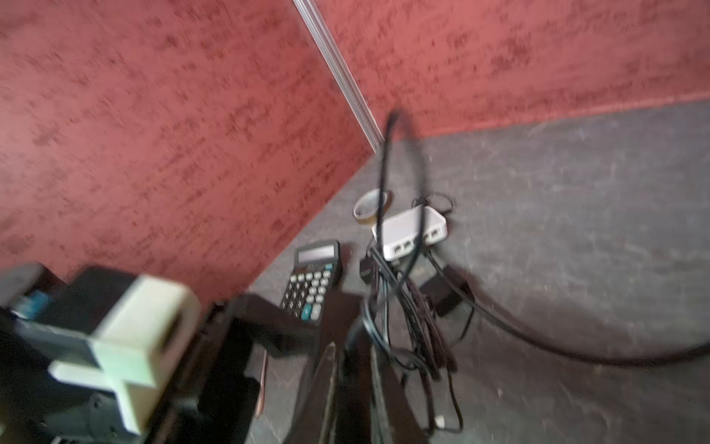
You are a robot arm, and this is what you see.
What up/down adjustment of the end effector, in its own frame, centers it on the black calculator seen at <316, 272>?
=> down: 207 mm
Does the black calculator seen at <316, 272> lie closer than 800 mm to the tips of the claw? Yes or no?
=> yes
